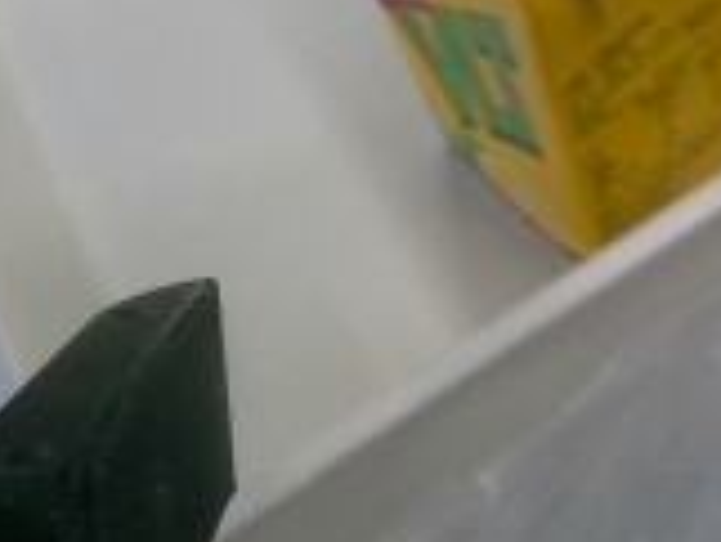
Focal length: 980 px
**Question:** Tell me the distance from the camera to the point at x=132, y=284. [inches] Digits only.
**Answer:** 11

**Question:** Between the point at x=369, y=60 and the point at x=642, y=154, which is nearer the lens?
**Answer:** point at x=642, y=154

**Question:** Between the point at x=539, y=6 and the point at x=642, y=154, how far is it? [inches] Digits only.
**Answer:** 2

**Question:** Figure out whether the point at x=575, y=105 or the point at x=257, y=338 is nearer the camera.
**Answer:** point at x=575, y=105

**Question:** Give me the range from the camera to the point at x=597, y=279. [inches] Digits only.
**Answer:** 5

